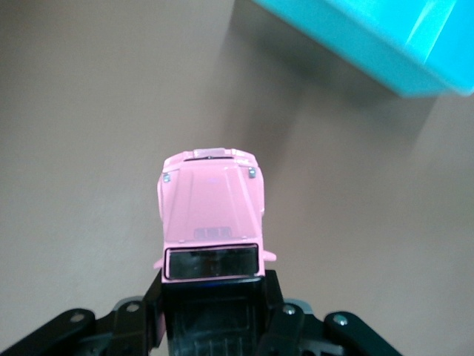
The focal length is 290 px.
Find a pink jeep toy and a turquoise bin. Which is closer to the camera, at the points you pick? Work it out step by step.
Pink jeep toy: pixel (211, 203), depth ≈ 13.7 cm
Turquoise bin: pixel (410, 52), depth ≈ 30.9 cm
Comparison: 13.7 < 30.9
Closer to the camera: pink jeep toy
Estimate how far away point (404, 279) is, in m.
0.486
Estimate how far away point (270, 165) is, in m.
0.419
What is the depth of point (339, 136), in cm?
43.3
